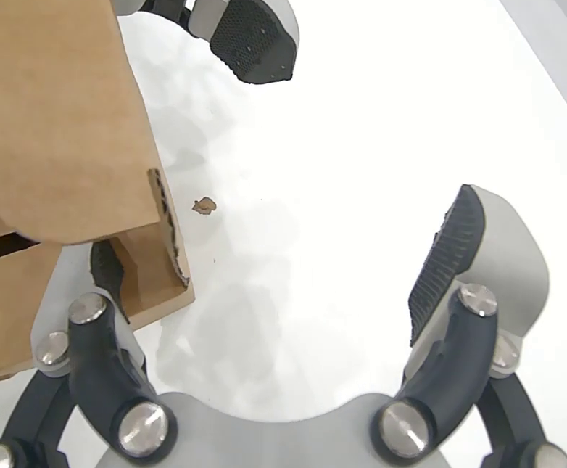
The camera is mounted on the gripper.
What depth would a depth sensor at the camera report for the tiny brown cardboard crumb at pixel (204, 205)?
220 mm

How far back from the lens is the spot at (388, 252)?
239 mm

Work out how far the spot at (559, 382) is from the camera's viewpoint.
241 mm

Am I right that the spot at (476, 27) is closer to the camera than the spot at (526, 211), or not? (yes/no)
no

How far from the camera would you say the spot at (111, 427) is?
64 mm

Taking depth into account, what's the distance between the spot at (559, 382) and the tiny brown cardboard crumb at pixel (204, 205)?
258 mm

